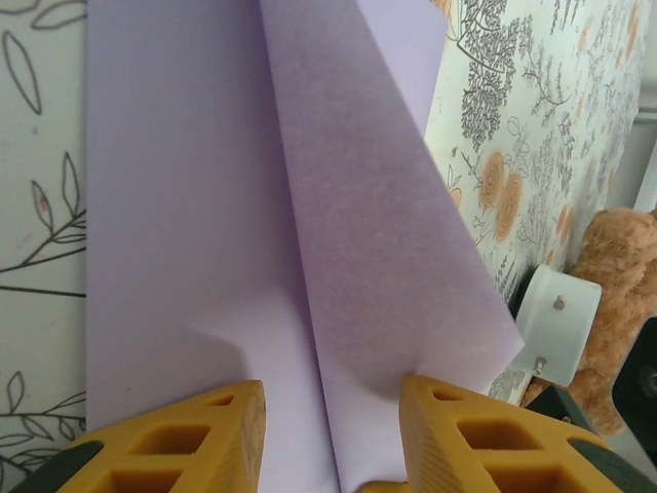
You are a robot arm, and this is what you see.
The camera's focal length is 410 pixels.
how far from the brown teddy bear at x=617, y=259 are the gripper tips right now
1. 15.5 inches
2. 29.8 inches
3. 8.0 inches
4. 57.4 inches
1. 15.5 inches

